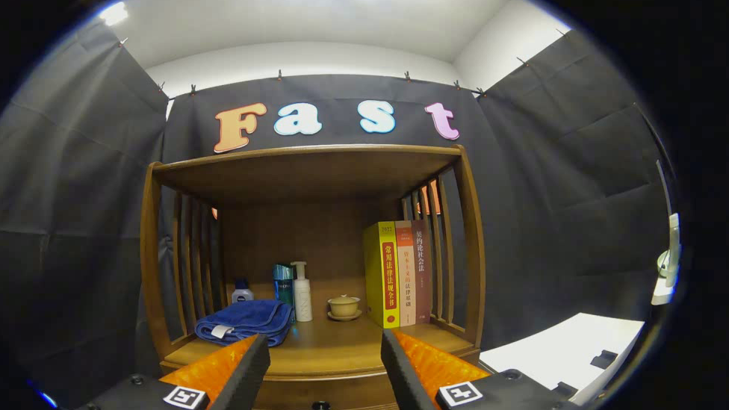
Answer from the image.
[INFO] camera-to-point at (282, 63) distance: 51 in.
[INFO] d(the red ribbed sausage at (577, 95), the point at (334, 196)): Not in this picture.
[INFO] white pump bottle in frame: Yes.
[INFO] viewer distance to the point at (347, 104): 48 in.
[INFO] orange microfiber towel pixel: Not in view.
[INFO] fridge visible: No.
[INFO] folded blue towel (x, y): (245, 321)
